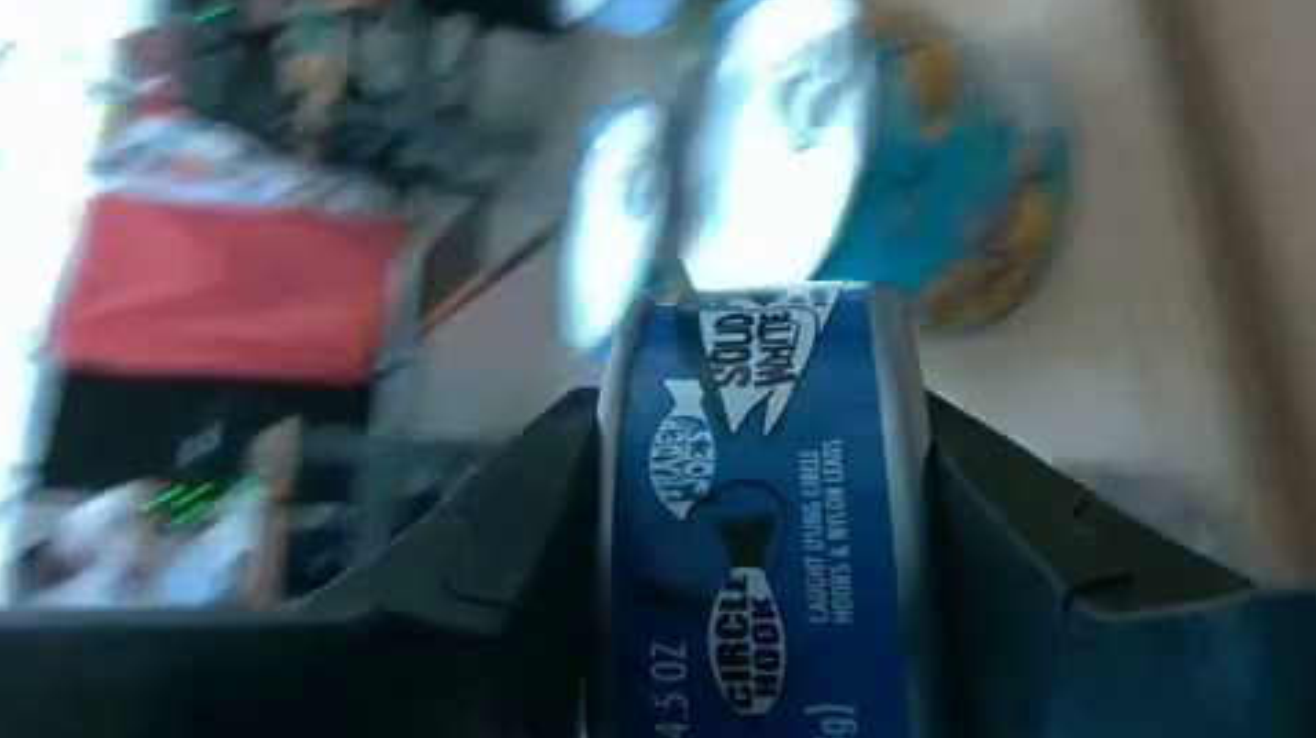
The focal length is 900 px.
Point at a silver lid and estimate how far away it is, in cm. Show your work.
Position in the image: (615, 196)
Opposite edges: (590, 348), (640, 97)
Size in the image = √((640 - 590)² + (348 - 97)²) = 256 px
True size ≈ 8.3 cm
Distance = focal length · true size / size in the image = 900 · 8.3 / 256 = 29.2 cm
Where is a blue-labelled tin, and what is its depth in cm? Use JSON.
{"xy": [879, 163], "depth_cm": 18.0}
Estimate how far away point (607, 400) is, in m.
0.088
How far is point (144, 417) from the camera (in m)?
3.593
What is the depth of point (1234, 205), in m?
0.220
